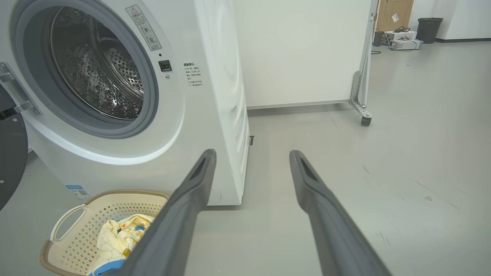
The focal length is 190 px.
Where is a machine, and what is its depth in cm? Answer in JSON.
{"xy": [121, 74], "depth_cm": 71.3}
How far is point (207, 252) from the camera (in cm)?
53.4
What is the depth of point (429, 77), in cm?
140.7
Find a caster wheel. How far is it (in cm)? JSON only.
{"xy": [365, 120], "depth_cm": 93.8}
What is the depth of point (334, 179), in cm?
69.7
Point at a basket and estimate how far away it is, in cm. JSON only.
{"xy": [69, 252], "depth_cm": 46.7}
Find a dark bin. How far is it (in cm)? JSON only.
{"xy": [428, 26], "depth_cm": 220.8}
